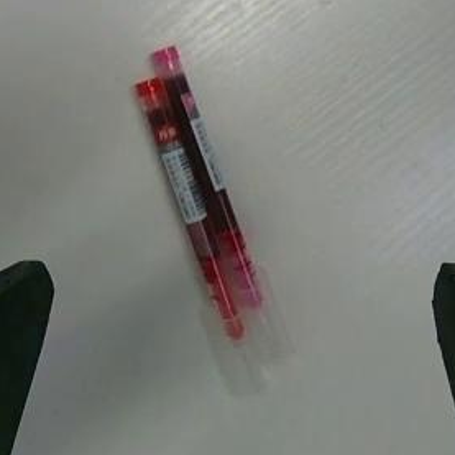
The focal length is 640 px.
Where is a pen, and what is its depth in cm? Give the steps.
Pixel: (151, 92)
Endpoints: (146, 80), (239, 338)
Span in pixels = sqrt((239 - 146)**2 + (338 - 80)**2) = 274 px
Actual span ~ 11.4 cm
Depth = focal length * actual span / span in pixels = 640 * 11.4 / 274 = 26.6 cm
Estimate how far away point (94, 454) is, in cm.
27.4
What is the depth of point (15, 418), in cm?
13.2
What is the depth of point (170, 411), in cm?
27.7
